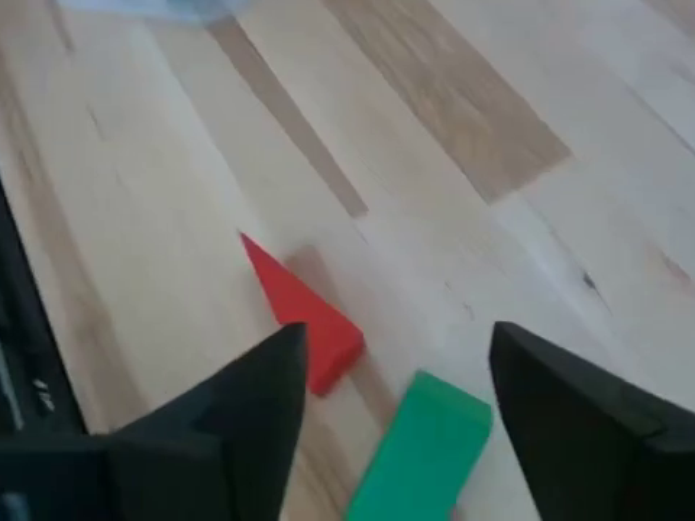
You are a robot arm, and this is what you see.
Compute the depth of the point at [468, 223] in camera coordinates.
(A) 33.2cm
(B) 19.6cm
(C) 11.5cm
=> (B) 19.6cm
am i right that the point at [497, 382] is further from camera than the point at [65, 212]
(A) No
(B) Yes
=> (A) No
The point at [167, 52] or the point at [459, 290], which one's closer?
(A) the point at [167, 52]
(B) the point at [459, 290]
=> (B) the point at [459, 290]
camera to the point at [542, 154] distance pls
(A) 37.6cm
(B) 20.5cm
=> (B) 20.5cm
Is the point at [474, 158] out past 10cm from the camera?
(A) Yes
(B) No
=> (A) Yes
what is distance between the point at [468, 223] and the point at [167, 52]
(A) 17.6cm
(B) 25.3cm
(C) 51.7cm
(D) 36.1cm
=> (A) 17.6cm
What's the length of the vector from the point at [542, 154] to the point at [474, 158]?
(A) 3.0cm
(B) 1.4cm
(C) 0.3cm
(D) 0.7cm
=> (A) 3.0cm
